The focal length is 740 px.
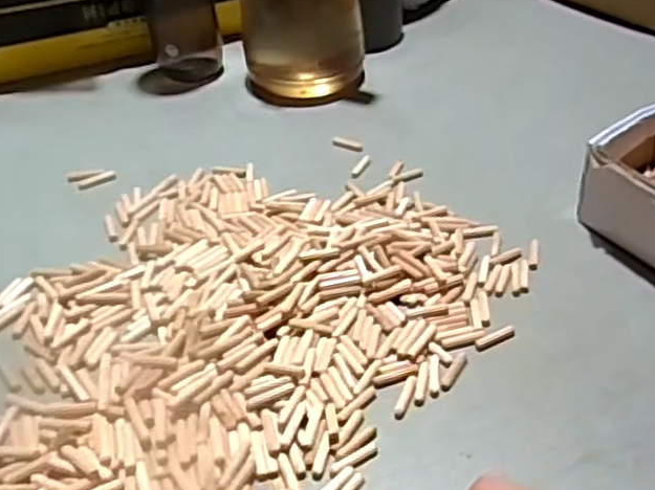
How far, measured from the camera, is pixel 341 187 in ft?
2.003

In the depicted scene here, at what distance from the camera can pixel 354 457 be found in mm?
410

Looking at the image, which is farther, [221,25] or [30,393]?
[221,25]

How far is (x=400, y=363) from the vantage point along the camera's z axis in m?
0.456

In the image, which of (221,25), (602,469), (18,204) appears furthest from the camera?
(221,25)

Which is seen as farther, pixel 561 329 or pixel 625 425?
pixel 561 329

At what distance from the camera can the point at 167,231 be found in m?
0.574

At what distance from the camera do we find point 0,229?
23.84 inches

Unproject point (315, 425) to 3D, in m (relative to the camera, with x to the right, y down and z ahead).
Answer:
(-0.006, 0.103, 0.426)

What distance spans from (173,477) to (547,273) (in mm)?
279

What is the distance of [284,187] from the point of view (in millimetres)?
622

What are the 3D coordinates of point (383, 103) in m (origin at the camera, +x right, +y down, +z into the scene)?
(0.056, -0.140, 0.724)

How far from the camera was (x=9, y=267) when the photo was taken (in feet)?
1.850

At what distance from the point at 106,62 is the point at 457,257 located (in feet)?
1.534

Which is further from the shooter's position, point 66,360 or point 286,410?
point 66,360

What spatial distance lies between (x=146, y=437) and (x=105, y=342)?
0.298ft

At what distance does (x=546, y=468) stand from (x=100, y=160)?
0.460 metres

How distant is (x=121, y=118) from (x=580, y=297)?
1.508ft

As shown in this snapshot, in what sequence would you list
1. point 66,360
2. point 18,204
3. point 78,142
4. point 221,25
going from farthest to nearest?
1. point 221,25
2. point 78,142
3. point 18,204
4. point 66,360

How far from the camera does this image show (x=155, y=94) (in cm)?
75.9

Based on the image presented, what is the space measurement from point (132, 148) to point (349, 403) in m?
0.354

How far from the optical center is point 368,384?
17.58 inches

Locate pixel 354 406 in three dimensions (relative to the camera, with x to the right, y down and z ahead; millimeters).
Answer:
(17, 95, 436)
